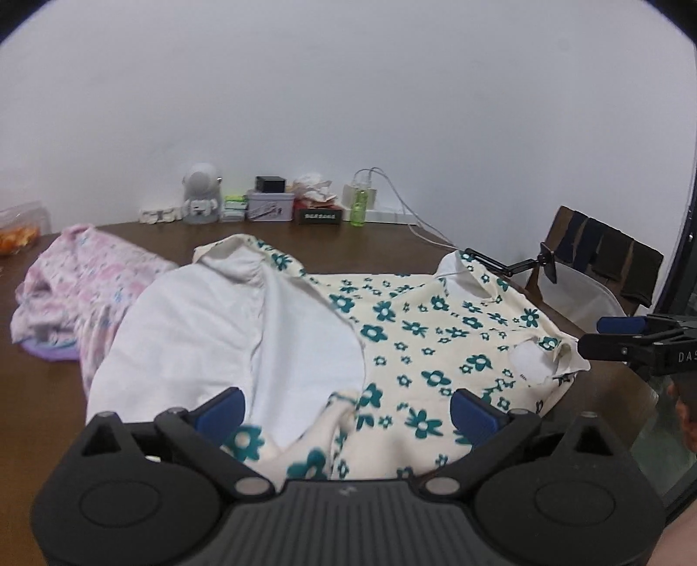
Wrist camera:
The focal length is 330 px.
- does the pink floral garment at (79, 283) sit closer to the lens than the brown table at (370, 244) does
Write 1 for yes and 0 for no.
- 1
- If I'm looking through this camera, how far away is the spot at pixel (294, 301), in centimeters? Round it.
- Approximately 36 centimeters
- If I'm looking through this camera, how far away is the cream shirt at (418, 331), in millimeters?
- Approximately 364 millimeters
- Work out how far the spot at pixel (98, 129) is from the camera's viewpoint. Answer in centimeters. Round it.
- Approximately 47 centimeters
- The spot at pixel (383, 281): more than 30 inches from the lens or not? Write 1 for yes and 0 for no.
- 0
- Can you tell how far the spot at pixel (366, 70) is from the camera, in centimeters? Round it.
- Approximately 64 centimeters
